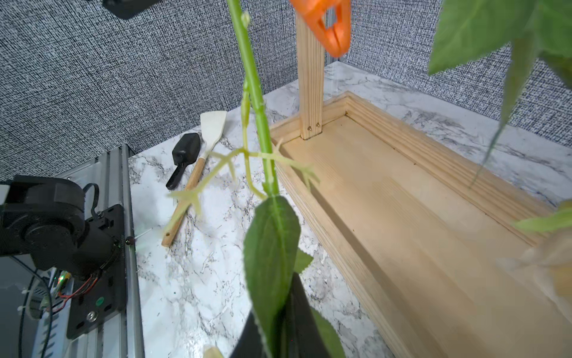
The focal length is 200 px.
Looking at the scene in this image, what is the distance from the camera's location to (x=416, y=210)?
1.016ft

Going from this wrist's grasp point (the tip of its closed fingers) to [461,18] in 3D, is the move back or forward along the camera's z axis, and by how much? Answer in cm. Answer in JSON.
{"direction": "back", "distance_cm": 2.6}

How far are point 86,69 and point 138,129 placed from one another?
0.515ft

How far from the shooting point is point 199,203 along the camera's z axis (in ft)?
1.262

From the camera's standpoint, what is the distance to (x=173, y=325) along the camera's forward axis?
0.261 meters

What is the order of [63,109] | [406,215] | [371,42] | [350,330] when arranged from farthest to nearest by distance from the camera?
[371,42]
[63,109]
[406,215]
[350,330]

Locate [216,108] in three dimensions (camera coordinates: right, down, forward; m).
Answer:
(-0.198, -0.194, 0.634)

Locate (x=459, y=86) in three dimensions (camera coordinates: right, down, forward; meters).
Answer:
(0.424, -0.192, 0.469)

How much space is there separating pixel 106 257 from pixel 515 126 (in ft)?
2.544

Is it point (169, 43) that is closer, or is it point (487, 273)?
point (487, 273)

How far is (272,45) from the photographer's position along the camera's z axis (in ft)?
1.973

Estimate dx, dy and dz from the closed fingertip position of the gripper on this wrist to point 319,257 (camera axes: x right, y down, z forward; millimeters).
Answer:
(58, 62, 194)

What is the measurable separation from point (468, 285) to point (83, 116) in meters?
0.785

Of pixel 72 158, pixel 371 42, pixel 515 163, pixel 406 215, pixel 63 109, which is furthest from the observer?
pixel 371 42

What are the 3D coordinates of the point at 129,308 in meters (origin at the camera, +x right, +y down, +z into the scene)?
(-0.210, 0.178, 0.282)

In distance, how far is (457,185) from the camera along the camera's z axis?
29.4 centimetres

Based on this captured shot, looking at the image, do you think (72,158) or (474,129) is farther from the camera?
(72,158)

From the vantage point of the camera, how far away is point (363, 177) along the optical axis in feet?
1.201

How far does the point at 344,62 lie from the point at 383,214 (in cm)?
60.3

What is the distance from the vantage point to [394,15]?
534 mm

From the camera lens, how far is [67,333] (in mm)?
264

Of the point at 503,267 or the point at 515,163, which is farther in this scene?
the point at 515,163

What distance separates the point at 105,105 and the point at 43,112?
112 millimetres

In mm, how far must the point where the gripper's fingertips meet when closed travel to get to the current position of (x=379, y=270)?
227

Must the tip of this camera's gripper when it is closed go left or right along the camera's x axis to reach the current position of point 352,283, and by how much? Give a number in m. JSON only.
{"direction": "right", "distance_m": 0.082}

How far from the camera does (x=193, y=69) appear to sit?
21.40 inches

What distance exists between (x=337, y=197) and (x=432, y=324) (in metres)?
0.186
